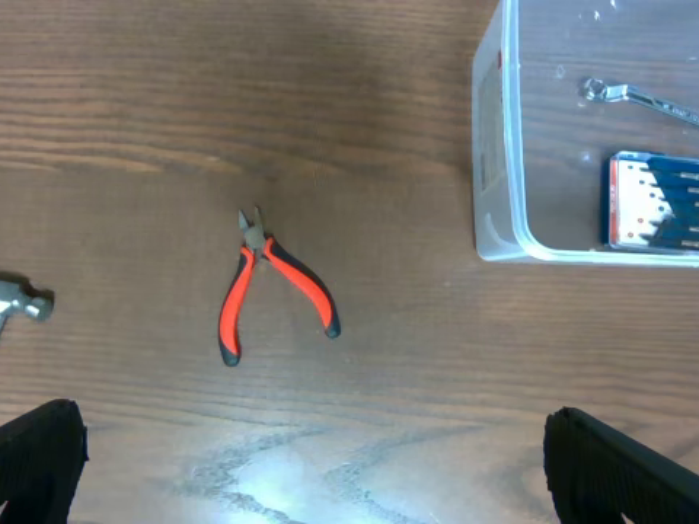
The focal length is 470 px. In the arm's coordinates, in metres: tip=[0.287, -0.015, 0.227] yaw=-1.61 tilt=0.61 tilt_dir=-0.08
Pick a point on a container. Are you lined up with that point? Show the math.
Container: at (686, 48)
Where the gripper would land if it went straight down: (305, 363)
Error right in the picture ≈ 0.295 m
Error up in the picture ≈ 0.242 m
Picture right, in the arm's axes = (cos(yaw), sin(yaw)) = (cos(-1.61), sin(-1.61)) = (-0.039, -0.999)
Picture up, in the arm's axes = (-sin(yaw), cos(yaw)) = (0.999, -0.039)
Move = error right × picture right + error up × picture up = 0.295 × (-0.039, -0.999) + 0.242 × (0.999, -0.039) = (0.230, -0.304) m
Target = tip + move = (0.287, -0.015) + (0.230, -0.304) = (0.517, -0.319) m
Distance to move = √(0.230² + (-0.304)²) = 0.381 m
Lined up (within 0.02 m)? 0.381 ≥ 0.02, so no
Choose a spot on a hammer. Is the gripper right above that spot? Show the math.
Hammer: at (10, 299)
Where the gripper would land if it went straight down: (305, 363)
Error right in the picture ≈ -0.201 m
Error up in the picture ≈ 0.041 m
Picture right, in the arm's axes = (cos(yaw), sin(yaw)) = (cos(-1.61), sin(-1.61)) = (-0.039, -0.999)
Picture up, in the arm's axes = (-sin(yaw), cos(yaw)) = (0.999, -0.039)
Move = error right × picture right + error up × picture up = -0.201 × (-0.039, -0.999) + 0.041 × (0.999, -0.039) = (0.049, 0.199) m
Target = tip + move = (0.287, -0.015) + (0.049, 0.199) = (0.336, 0.184) m
Distance to move = √(0.049² + 0.199²) = 0.205 m
Lined up (within 0.02 m)? 0.205 ≥ 0.02, so no
